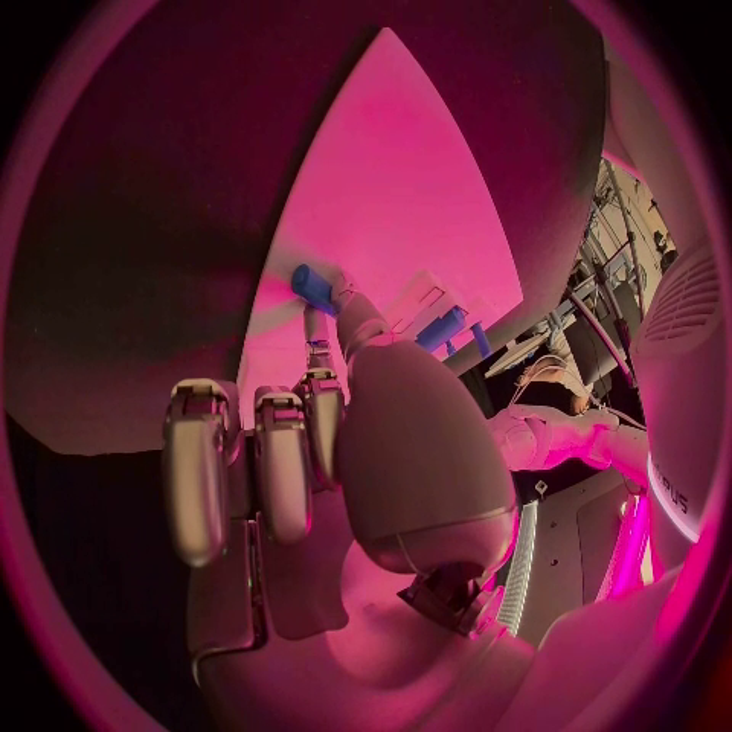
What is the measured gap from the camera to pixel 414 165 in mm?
79

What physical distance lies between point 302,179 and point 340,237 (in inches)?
1.36

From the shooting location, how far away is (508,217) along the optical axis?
4.96 inches

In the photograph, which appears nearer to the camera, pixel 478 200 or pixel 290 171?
pixel 290 171

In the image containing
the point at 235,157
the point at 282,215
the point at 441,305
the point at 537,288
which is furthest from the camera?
the point at 537,288

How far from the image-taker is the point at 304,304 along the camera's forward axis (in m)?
0.132

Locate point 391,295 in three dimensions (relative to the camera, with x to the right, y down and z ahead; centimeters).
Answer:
(2.5, -4.5, 16.0)

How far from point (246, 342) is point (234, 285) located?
0.150ft

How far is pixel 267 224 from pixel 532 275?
1.151 ft

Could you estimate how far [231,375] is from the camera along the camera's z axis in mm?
167

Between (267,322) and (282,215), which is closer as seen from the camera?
(282,215)

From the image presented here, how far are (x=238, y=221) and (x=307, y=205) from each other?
0.032m

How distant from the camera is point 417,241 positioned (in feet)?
0.399

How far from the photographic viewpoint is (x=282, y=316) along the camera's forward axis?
0.132 m

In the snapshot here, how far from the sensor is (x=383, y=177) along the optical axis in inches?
3.19

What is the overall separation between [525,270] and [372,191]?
0.257 metres

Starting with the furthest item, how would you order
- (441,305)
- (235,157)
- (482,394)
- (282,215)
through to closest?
(482,394), (441,305), (282,215), (235,157)

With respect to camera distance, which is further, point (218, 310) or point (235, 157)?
point (218, 310)

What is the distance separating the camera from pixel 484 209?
0.372 feet

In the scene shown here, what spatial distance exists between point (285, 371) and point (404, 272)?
0.133 m

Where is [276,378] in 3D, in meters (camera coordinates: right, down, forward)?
(-0.086, 0.012, 0.200)

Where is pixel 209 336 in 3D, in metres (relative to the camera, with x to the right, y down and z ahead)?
(-0.104, -0.016, 0.119)

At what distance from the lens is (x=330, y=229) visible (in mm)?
94
